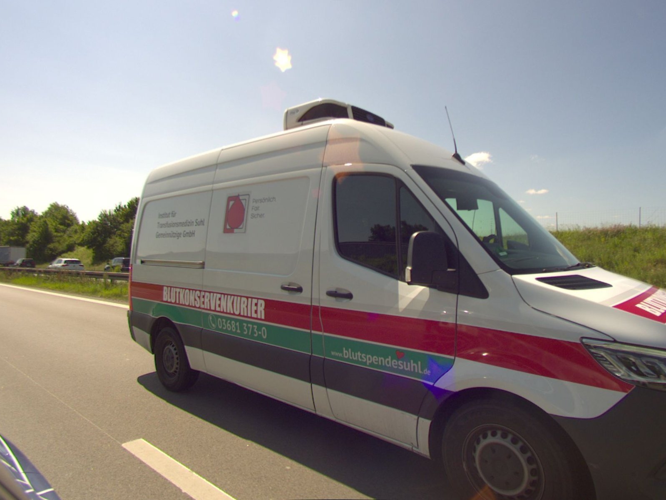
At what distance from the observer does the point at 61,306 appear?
12.9m

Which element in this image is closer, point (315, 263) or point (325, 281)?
point (325, 281)

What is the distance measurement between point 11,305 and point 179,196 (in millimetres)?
12464

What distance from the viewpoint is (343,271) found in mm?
3833

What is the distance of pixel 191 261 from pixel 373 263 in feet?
6.66

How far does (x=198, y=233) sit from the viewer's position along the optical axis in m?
4.26

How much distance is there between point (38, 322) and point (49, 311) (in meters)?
2.50

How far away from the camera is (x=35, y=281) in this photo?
79.4ft

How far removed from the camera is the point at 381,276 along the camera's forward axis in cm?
392

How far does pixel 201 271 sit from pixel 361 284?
1.53m

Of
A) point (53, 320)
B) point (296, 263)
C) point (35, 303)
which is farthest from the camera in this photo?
point (35, 303)

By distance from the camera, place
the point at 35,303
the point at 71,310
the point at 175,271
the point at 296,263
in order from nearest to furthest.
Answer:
the point at 296,263, the point at 175,271, the point at 71,310, the point at 35,303

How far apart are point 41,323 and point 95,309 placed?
271cm

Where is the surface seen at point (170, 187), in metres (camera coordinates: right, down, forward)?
(-1.86, -0.70, 4.78)

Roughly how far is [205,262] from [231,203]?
738mm

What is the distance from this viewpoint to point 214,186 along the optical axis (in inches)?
175

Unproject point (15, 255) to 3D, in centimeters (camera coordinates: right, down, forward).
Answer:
(-5730, 98, 7598)

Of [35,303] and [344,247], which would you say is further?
[35,303]

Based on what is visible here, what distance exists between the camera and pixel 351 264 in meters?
4.22

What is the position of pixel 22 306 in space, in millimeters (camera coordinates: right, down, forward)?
(-9740, 1720, 13195)

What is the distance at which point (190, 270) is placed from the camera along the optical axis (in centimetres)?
426

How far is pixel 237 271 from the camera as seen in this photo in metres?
4.62
